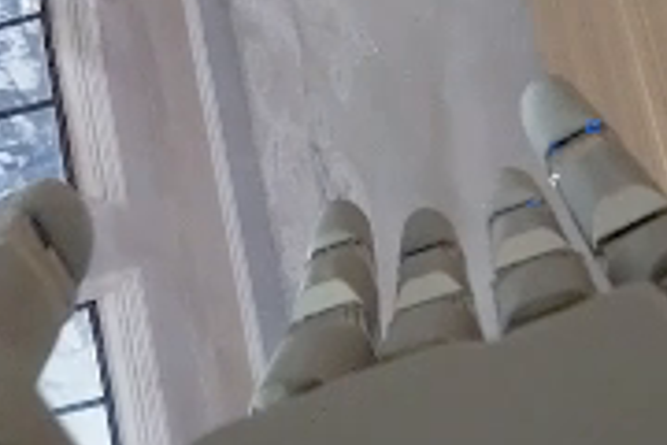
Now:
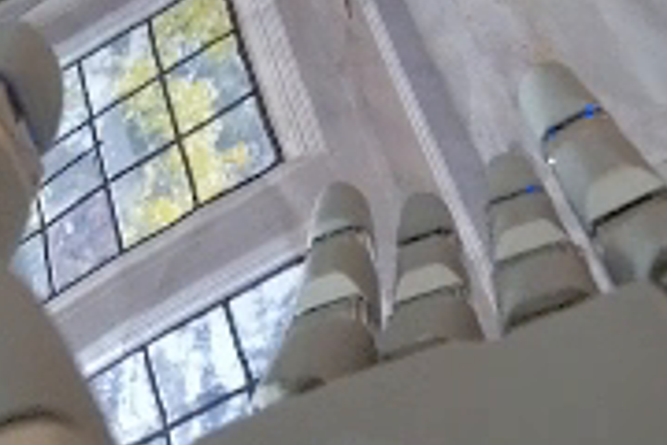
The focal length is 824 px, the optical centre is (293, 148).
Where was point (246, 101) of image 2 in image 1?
out of view
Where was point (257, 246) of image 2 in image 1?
out of view
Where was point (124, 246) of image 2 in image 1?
out of view
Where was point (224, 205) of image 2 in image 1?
out of view
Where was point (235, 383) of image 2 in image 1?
out of view
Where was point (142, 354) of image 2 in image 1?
out of view
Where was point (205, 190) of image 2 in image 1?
out of view
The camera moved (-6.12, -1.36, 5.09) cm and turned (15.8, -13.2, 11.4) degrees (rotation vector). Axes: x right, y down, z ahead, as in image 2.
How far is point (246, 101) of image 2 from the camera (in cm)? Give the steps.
Match in image 1: out of view, so can't triangulate
Depth by eye: about 58.5 cm
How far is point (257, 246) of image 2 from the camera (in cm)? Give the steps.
Match in image 1: out of view, so can't triangulate
Depth by eye: about 54.6 cm
